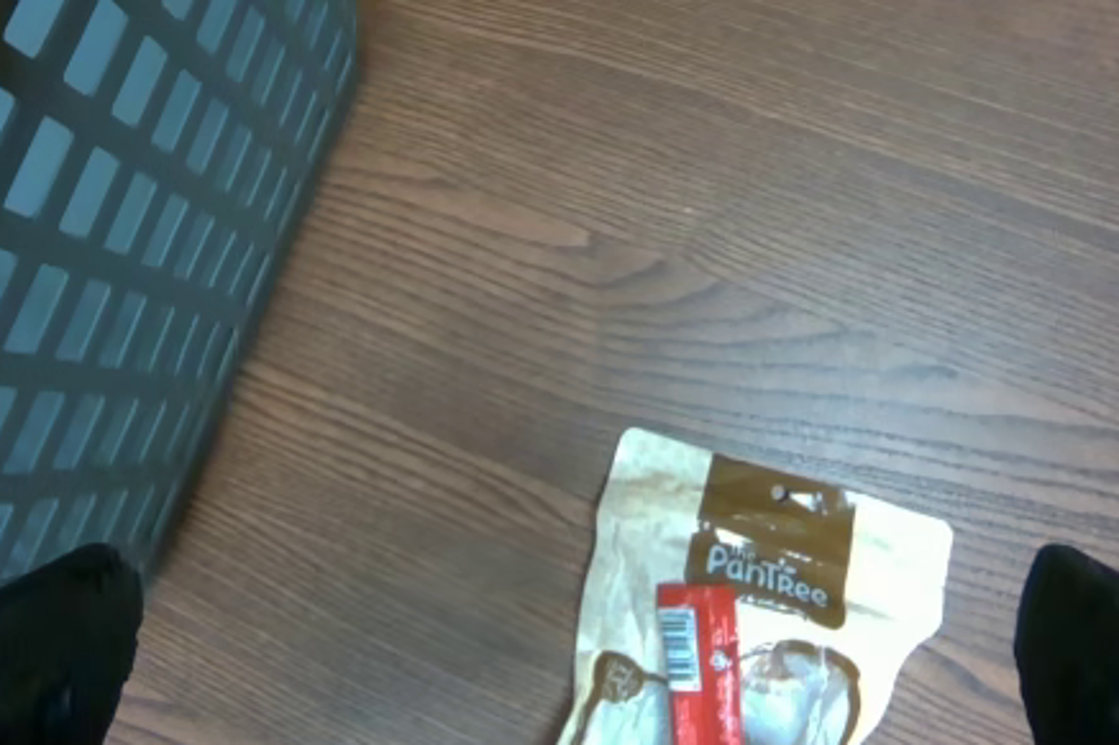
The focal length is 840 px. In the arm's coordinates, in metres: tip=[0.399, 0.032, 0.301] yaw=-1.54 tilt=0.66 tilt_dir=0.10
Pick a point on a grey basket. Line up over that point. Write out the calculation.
Grey basket: at (16, 259)
Spot straight below the gripper: (594, 503)
Offset right in the image ~ -0.148 m
Offset up in the image ~ 0.067 m
Image right, in the arm's axes = (cos(yaw), sin(yaw)) = (cos(-1.54), sin(-1.54)) = (0.031, -1.000)
Image up, in the arm's axes = (-sin(yaw), cos(yaw)) = (1.000, 0.031)
Move = offset right * image right + offset up * image up = -0.148 * (0.031, -1.000) + 0.067 * (1.000, 0.031) = (0.062, 0.150) m
Goal = tip + move = (0.399, 0.032) + (0.062, 0.150) = (0.461, 0.182) m
Distance to move = sqrt(0.062**2 + 0.150**2) = 0.162 m
Lined up already (within 0.02 m)? 0.162 >= 0.02, so no
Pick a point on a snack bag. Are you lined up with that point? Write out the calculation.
Snack bag: at (825, 561)
Spot straight below the gripper: (594, 503)
Offset right in the image ~ 0.103 m
Offset up in the image ~ -0.023 m
Image right, in the arm's axes = (cos(yaw), sin(yaw)) = (cos(-1.54), sin(-1.54)) = (0.031, -1.000)
Image up, in the arm's axes = (-sin(yaw), cos(yaw)) = (1.000, 0.031)
Move = offset right * image right + offset up * image up = 0.103 * (0.031, -1.000) + (-0.023) * (1.000, 0.031) = (-0.020, -0.104) m
Goal = tip + move = (0.399, 0.032) + (-0.020, -0.104) = (0.379, -0.072) m
Distance to move = sqrt((-0.020)**2 + (-0.104)**2) = 0.106 m
Lined up (within 0.02 m)? 0.106 >= 0.02, so no
